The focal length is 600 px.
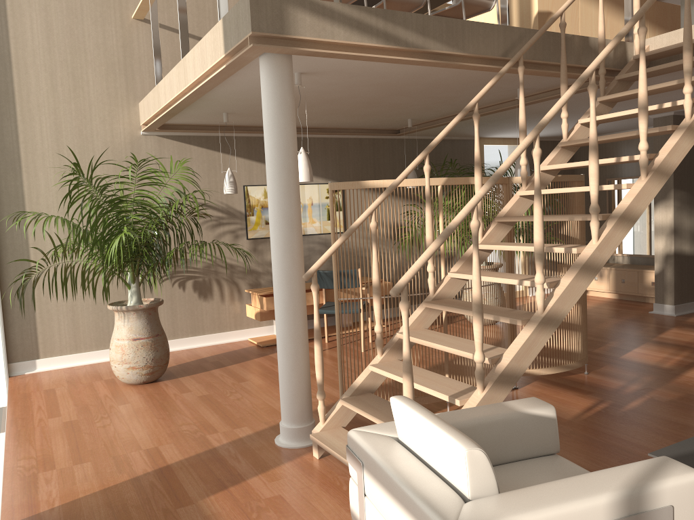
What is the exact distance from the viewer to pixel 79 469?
3.57 metres

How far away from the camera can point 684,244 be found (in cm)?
723

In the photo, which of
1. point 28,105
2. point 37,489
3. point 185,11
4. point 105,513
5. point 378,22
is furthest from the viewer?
point 28,105

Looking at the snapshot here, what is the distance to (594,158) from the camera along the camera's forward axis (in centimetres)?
322

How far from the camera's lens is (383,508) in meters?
2.09

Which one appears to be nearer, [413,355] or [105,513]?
[105,513]

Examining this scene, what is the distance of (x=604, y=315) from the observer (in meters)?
7.40

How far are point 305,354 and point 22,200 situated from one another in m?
3.82

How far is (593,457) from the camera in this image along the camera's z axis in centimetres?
338

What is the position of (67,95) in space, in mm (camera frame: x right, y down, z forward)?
(-2819, -1664, 6060)

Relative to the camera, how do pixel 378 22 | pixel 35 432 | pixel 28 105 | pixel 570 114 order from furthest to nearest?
pixel 570 114 > pixel 28 105 > pixel 35 432 > pixel 378 22

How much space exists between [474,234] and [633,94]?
2296mm

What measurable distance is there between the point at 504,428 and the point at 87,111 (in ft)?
17.8

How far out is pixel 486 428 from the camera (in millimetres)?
2444

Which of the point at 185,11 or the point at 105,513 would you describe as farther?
the point at 185,11

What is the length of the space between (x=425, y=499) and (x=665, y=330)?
5635mm

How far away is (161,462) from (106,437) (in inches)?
27.9

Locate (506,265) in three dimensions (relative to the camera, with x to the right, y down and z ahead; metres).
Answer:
(1.21, 0.04, 4.57)

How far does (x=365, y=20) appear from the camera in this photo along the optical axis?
371cm

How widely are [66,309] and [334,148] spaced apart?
3.59 m

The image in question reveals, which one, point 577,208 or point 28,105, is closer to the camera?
point 577,208

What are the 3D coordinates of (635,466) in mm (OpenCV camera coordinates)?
(935, 669, 1948)

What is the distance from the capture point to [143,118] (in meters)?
6.24
